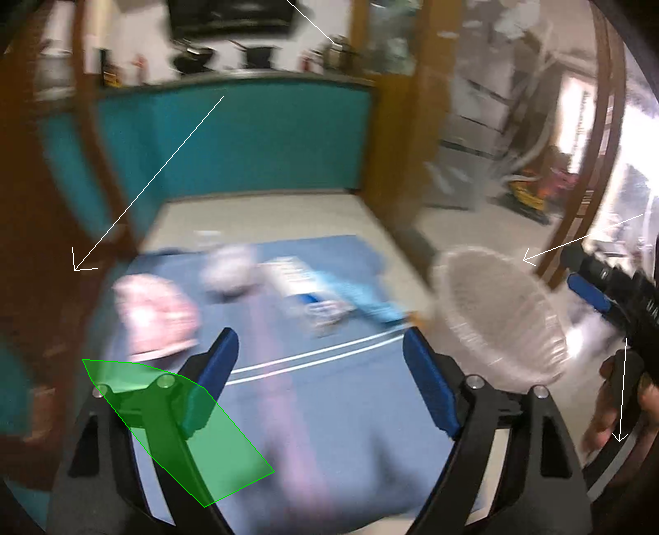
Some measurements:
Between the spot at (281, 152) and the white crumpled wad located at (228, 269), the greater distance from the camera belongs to the spot at (281, 152).
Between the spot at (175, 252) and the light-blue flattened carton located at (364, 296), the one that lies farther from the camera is the spot at (175, 252).
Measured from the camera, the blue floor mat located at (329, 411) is 22.1 centimeters away.
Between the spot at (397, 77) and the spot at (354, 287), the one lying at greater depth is the spot at (397, 77).
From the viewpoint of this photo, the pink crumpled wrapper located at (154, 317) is 25.7 centimeters away.
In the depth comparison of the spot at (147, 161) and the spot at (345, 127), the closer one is the spot at (147, 161).
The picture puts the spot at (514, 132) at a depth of 49.5 centimeters.
